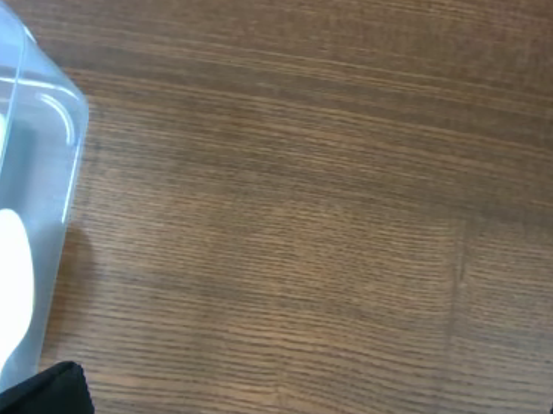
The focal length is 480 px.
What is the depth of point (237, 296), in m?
0.223
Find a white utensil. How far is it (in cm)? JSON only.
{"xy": [5, 272], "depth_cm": 19.8}
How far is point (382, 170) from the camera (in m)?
0.235
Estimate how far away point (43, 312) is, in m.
0.215
